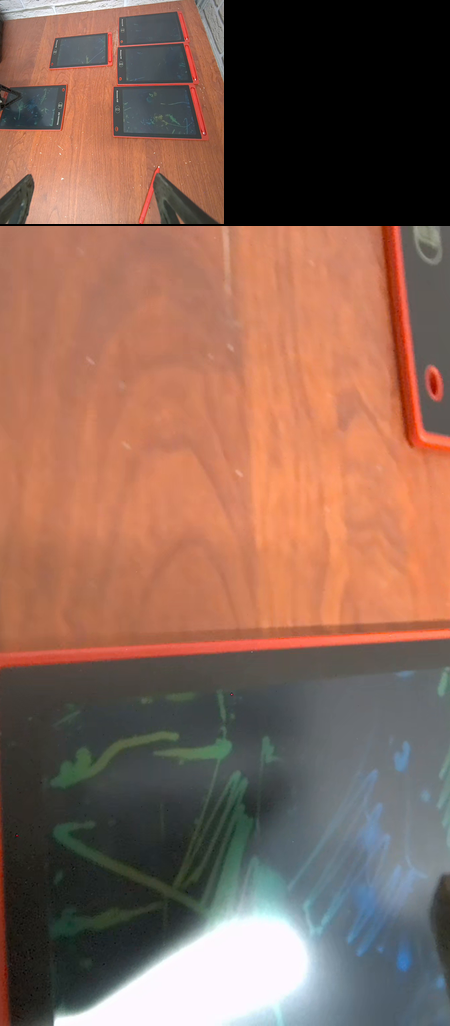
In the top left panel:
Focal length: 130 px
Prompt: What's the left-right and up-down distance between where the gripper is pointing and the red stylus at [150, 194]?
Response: That's 11.9 cm right and 18.6 cm down.

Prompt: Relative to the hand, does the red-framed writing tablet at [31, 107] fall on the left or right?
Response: Left.

